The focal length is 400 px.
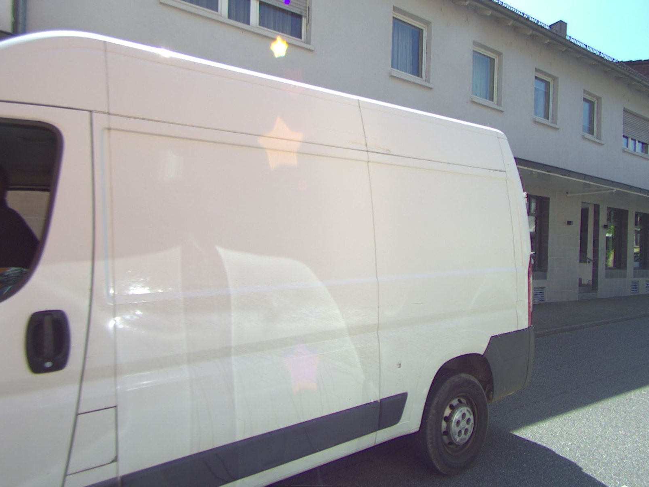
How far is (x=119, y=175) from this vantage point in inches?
125

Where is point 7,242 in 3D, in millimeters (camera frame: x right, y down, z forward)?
(-1171, -3, 1423)

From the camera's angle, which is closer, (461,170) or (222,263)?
(222,263)

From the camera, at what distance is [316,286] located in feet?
6.99

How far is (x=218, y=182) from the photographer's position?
6.15ft

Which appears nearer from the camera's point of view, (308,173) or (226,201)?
(226,201)

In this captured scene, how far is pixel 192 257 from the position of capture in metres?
1.73

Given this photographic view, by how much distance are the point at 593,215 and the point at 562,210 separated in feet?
6.16

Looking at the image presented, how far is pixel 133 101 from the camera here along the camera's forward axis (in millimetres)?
1695

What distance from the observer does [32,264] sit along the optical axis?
1465mm

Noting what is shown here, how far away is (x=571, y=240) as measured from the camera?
12.1 m

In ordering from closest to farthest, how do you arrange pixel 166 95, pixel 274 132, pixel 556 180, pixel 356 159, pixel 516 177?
pixel 166 95, pixel 274 132, pixel 356 159, pixel 516 177, pixel 556 180

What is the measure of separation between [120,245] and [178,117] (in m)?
0.69

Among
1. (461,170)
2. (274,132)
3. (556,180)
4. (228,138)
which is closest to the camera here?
(228,138)

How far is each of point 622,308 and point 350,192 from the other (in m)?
11.1

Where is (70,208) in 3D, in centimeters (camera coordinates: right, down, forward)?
(-129, -17, 197)

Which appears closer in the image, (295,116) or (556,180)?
(295,116)

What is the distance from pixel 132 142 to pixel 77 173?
1.92 feet

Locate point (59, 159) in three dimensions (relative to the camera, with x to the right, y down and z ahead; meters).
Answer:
(-1.09, -0.33, 1.59)

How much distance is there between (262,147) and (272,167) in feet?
0.39

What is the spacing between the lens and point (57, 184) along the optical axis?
1472 mm

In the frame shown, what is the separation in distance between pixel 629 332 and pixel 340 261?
8.16 metres

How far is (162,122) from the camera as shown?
1760mm
